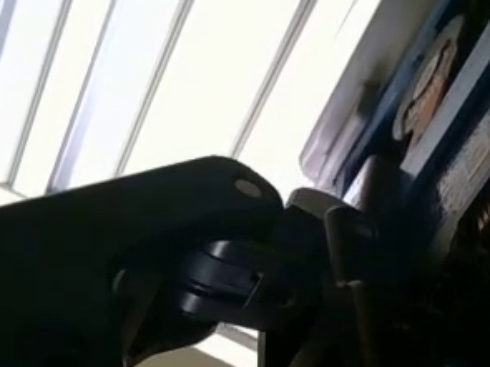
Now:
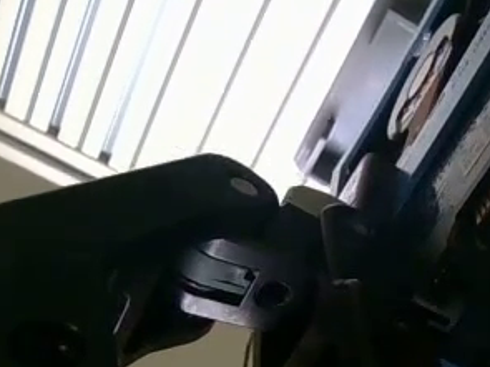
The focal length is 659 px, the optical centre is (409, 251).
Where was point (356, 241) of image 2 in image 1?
on the gripper
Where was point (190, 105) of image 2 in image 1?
[111, 55]
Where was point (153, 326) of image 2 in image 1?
on the gripper
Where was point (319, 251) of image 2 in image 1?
on the gripper
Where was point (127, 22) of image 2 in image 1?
out of view
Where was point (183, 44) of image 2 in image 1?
out of view
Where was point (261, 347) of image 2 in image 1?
on the gripper
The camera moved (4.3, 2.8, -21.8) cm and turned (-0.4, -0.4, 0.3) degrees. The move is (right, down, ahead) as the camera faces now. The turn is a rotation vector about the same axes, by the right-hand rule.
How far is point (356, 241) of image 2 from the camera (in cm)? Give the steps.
Match in image 1: it moves with the camera, so can't triangulate
Depth by eye ≈ 11.5 cm
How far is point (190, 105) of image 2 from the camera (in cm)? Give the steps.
Match in image 1: (111, 55)
Lens distortion: small
With the camera's turn undone = (111, 55) rotated by (0.4, 0.4, -0.3) degrees = (115, 52)
Disparity in x = 115 - 190 = -75 px
Pixels from centre = 115 - 409 = -294 px
Depth = (focal length · move right - pixels from centre · move ahead) / disparity = (659 · 4.3 - (-294) · (-21.8)) / (-75) = (2833.7 - 6409.2) / (-75) = -3575.5 / (-75) = 47.7 cm
